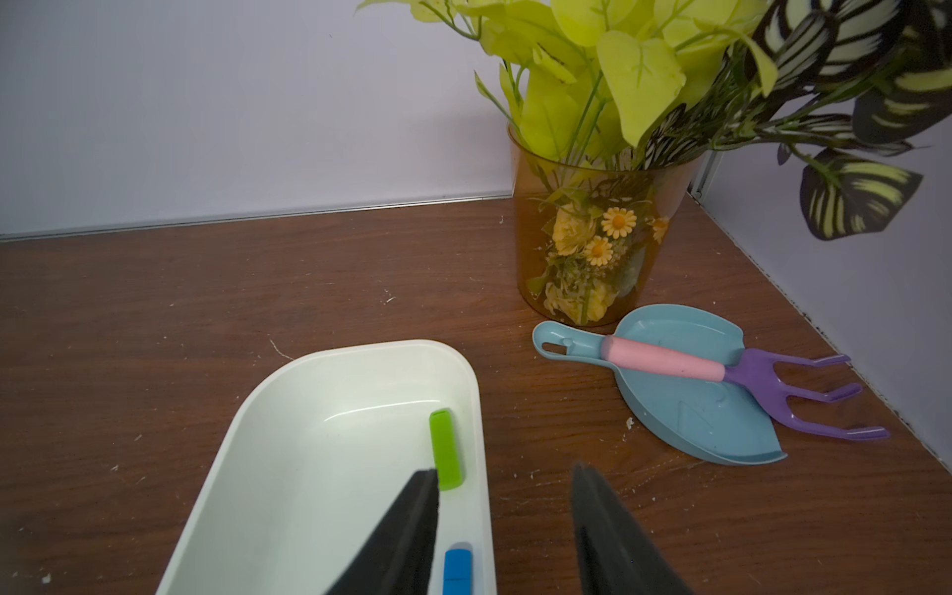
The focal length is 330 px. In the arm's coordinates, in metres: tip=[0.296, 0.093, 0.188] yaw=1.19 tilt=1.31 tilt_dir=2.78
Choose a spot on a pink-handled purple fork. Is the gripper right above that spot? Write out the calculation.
Pink-handled purple fork: at (745, 375)
Where the gripper would land: below the picture
Gap right in the picture ≈ 0.212 m
Gap up in the picture ≈ 0.145 m
Picture right, in the arm's axes = (cos(yaw), sin(yaw)) = (cos(1.19), sin(1.19)) = (0.372, 0.928)
Picture up, in the arm's axes = (-sin(yaw), cos(yaw)) = (-0.928, 0.372)
Move = gap right × picture right + gap up × picture up = 0.212 × (0.372, 0.928) + 0.145 × (-0.928, 0.372) = (-0.056, 0.251) m
Goal = tip + move = (0.296, 0.093) + (-0.056, 0.251) = (0.240, 0.344) m
Distance to move = √((-0.056)² + 0.251²) = 0.257 m
Lined up (within 0.02 m)? 0.257 ≥ 0.02, so no
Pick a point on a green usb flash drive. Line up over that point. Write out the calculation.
Green usb flash drive: at (447, 455)
Where the gripper would land: below the picture
Gap right in the picture ≈ -0.048 m
Gap up in the picture ≈ 0.082 m
Picture right, in the arm's axes = (cos(yaw), sin(yaw)) = (cos(1.19), sin(1.19)) = (0.372, 0.928)
Picture up, in the arm's axes = (-sin(yaw), cos(yaw)) = (-0.928, 0.372)
Move = gap right × picture right + gap up × picture up = -0.048 × (0.372, 0.928) + 0.082 × (-0.928, 0.372) = (-0.094, -0.014) m
Goal = tip + move = (0.296, 0.093) + (-0.094, -0.014) = (0.202, 0.079) m
Distance to move = √((-0.094)² + (-0.014)²) = 0.095 m
Lined up before the move (within 0.02 m)? 0.095 ≥ 0.02, so no
